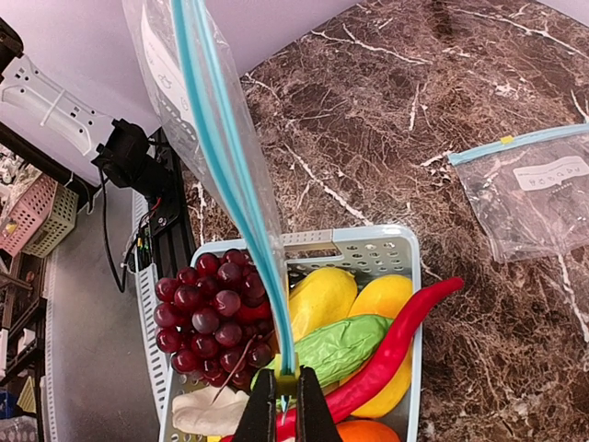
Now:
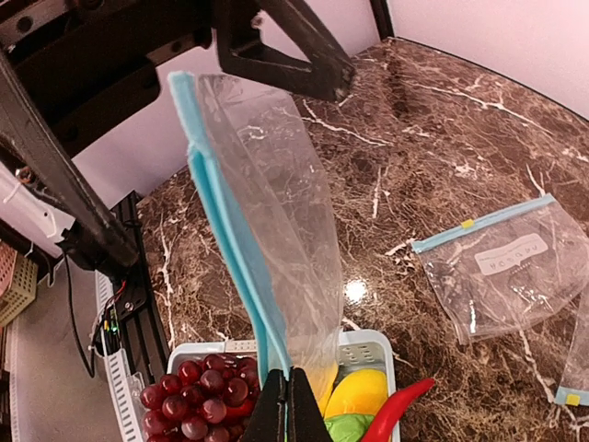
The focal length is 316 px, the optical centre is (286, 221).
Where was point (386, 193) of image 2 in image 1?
[424, 107]
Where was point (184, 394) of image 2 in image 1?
[199, 285]
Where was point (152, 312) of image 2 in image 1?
[184, 227]
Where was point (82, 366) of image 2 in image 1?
[113, 284]
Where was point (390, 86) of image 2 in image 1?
[431, 10]
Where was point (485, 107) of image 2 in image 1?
[529, 33]
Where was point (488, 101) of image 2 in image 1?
[532, 28]
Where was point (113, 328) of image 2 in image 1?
[146, 245]
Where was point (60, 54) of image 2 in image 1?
moved
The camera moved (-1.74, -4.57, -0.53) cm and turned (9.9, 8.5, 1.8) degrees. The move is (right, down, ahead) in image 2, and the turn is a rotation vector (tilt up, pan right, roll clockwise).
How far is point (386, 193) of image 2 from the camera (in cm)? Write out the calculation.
In image 1: (424, 107)
Lens distortion: too large to triangulate
Estimated depth ≈ 39.7 cm
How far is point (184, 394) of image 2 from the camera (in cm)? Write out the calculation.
In image 1: (199, 285)
Lens distortion: too large to triangulate
Estimated depth ≈ 21.2 cm
